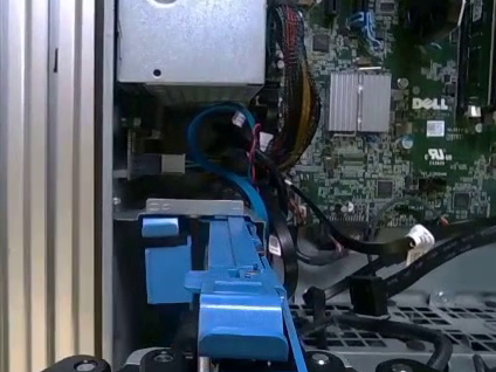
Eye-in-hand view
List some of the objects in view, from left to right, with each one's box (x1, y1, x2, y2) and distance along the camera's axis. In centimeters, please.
blue cable: [187, 103, 268, 221]; 25.4 cm
black cable: [255, 149, 289, 214]; 26.6 cm
black cable: [264, 197, 298, 298]; 25.0 cm
black cable: [297, 247, 347, 267]; 34.5 cm
black cable: [303, 287, 328, 349]; 29.3 cm
black cable: [324, 276, 350, 299]; 33.7 cm
blue cable: [347, 12, 383, 51]; 32.1 cm
black cable: [366, 195, 442, 240]; 34.4 cm

